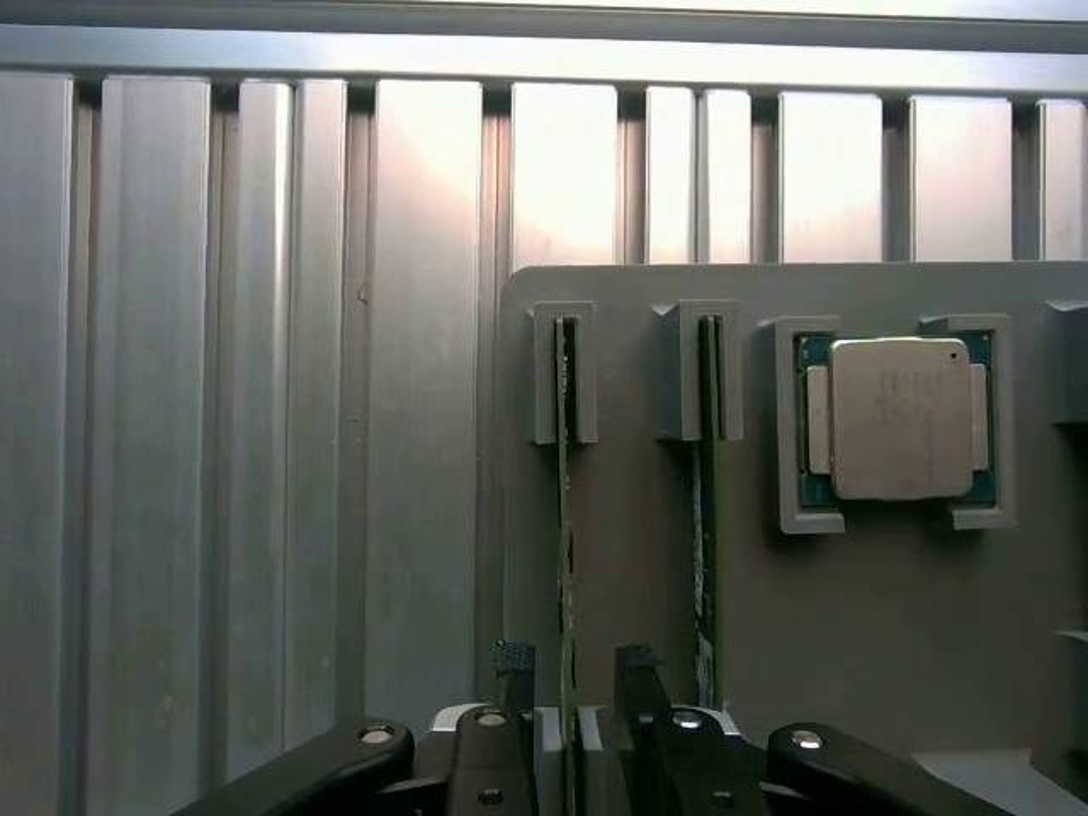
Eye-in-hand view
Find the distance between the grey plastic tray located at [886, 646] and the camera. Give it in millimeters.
It's 188mm away.
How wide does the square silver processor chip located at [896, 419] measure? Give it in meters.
Probably around 0.038m.
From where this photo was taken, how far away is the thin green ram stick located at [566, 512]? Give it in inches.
That's 6.8in.
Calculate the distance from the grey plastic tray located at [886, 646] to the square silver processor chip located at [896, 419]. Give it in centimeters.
Approximately 6.6cm.
